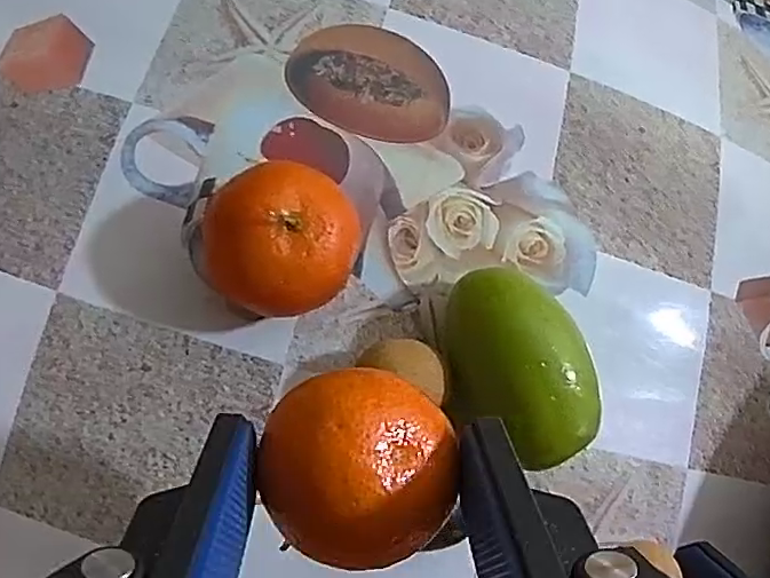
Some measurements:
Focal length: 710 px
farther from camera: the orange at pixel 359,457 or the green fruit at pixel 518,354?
green fruit
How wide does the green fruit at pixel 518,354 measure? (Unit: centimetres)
3.6
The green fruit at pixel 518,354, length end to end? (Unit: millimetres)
51
